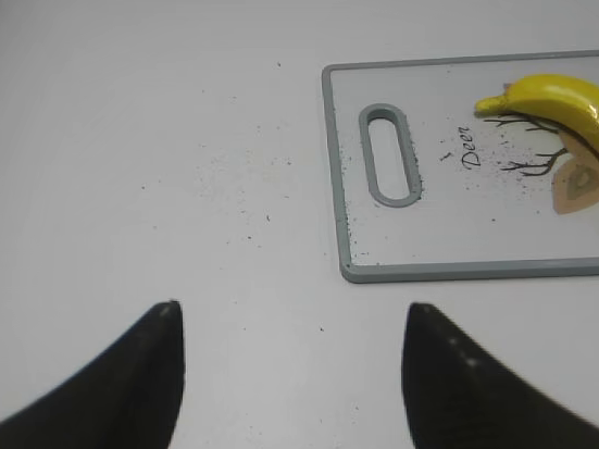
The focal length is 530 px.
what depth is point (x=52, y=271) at Around 38.5 cm.
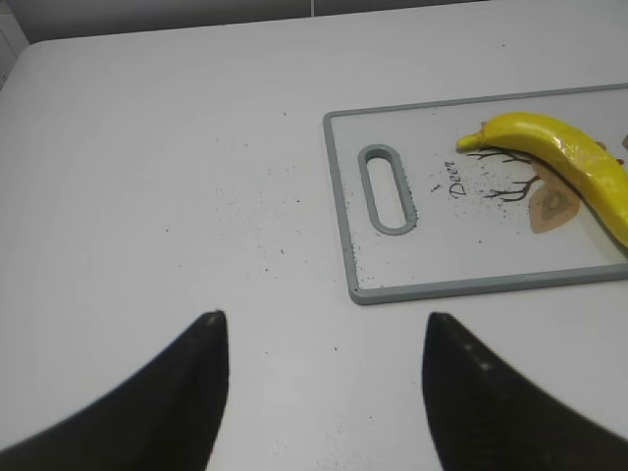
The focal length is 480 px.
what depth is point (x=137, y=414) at Around 8.0 cm.
